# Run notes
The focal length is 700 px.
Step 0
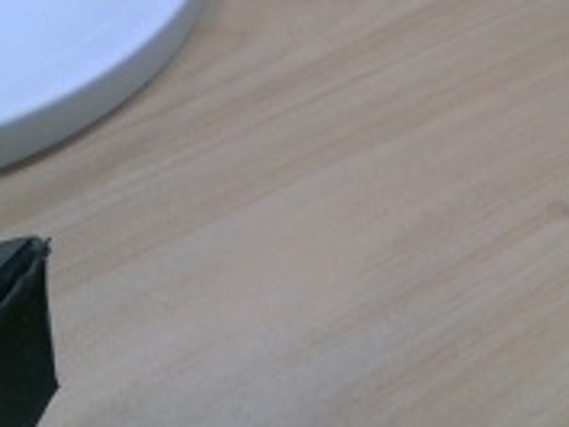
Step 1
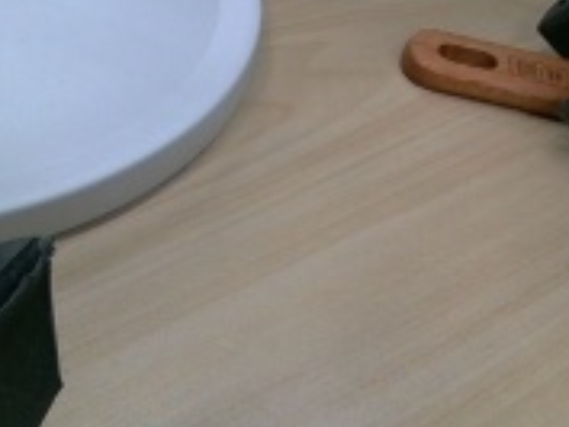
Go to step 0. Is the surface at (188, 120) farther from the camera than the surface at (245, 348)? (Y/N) Y
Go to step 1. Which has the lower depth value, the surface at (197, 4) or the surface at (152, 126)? surface at (152, 126)
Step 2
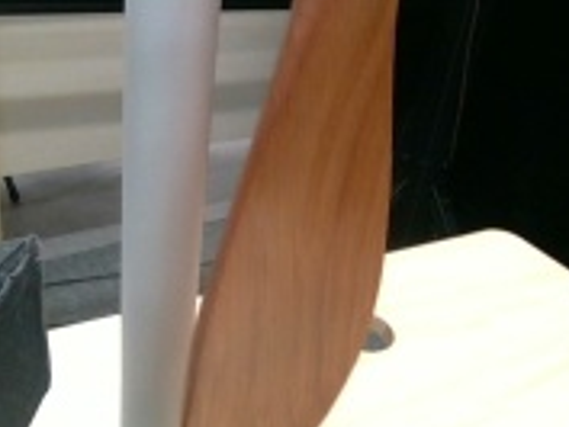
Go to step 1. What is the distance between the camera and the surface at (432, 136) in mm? 216
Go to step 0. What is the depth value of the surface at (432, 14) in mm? 213
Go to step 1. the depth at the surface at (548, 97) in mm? 227
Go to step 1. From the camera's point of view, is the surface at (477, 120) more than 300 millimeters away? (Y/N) N
